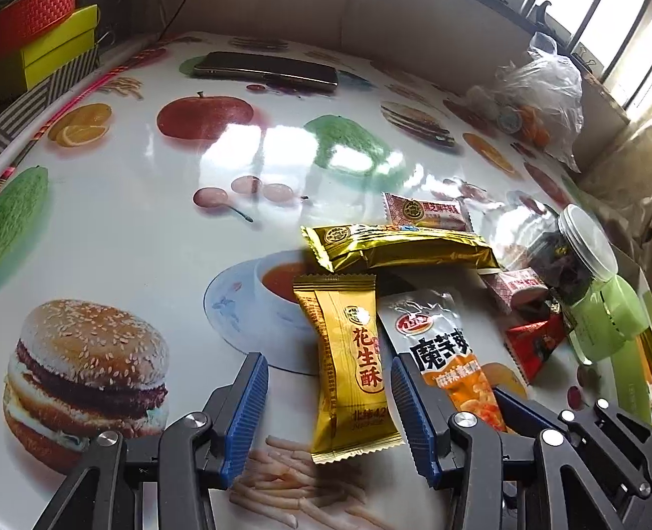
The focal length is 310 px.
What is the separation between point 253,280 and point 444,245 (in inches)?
4.22

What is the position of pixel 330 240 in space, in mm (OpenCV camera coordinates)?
(2, -13, 158)

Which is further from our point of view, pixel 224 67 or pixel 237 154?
pixel 224 67

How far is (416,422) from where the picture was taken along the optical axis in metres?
0.081

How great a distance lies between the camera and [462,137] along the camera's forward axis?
1.101 feet

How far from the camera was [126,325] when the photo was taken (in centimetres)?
11.7

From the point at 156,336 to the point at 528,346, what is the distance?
208 millimetres

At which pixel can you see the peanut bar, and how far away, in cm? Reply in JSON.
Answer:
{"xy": [352, 372], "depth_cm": 11.2}

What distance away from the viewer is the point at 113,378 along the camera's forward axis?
10.3cm

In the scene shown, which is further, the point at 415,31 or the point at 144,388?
the point at 415,31

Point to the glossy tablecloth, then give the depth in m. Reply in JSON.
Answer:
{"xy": [239, 145], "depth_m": 0.208}

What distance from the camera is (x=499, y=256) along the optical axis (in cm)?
21.6

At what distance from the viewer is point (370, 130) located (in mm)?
269

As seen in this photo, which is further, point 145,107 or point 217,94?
point 217,94

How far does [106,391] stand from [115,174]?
14.0cm

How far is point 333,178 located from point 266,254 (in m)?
0.083

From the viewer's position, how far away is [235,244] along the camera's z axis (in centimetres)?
15.9

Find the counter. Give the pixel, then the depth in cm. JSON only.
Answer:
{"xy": [138, 226], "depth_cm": 14.8}

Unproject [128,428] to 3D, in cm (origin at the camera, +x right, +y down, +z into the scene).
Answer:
(-8.1, 6.5, 9.4)

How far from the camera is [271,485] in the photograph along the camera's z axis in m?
0.099
